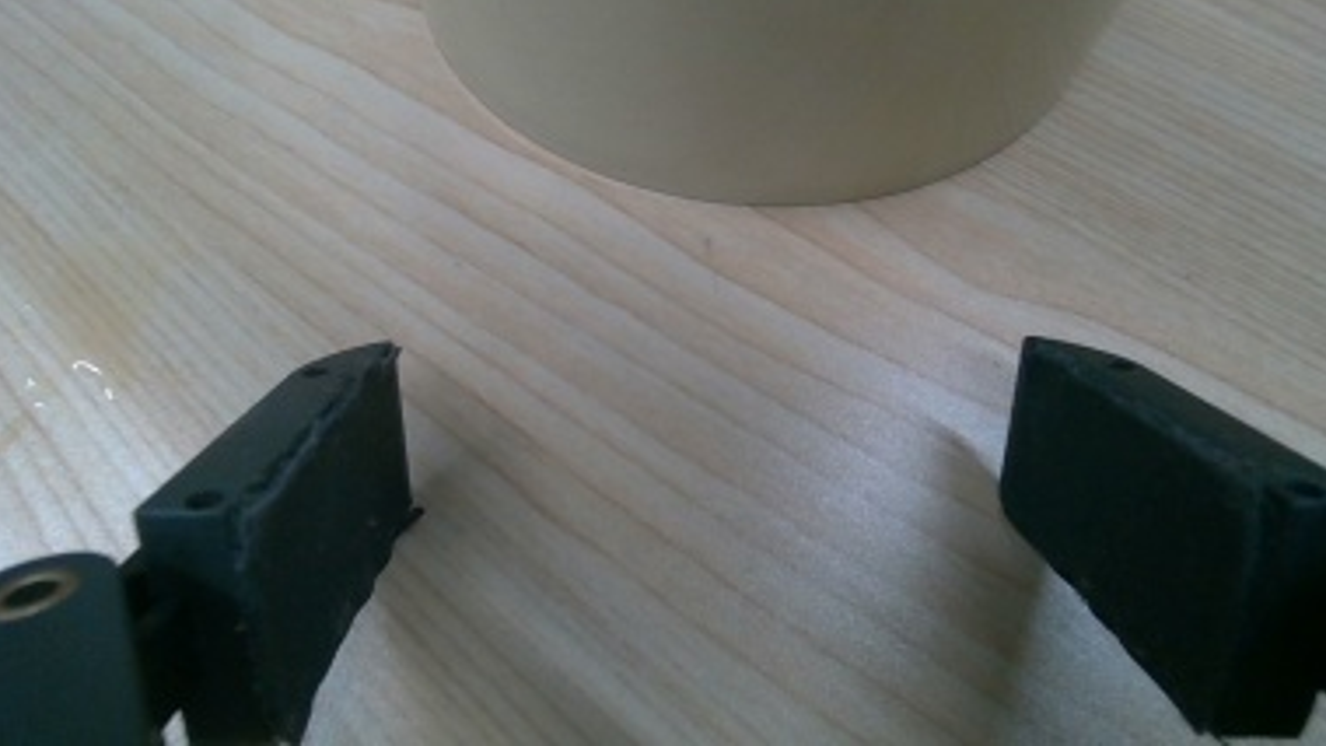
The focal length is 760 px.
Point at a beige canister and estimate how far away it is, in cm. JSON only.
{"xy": [746, 54], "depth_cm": 9.9}
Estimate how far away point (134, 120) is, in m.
0.134
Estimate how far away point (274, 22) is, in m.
0.147
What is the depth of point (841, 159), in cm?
11.5
